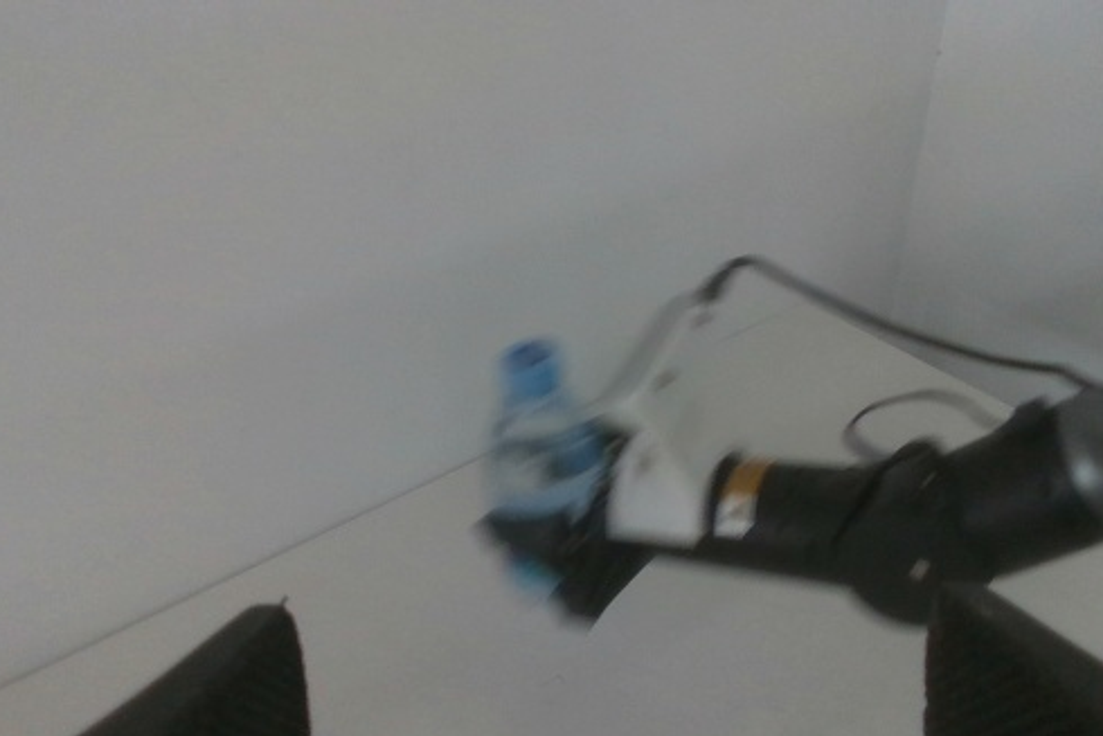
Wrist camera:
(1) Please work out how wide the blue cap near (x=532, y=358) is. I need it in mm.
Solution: 28mm
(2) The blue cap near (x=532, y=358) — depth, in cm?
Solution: 51.8cm
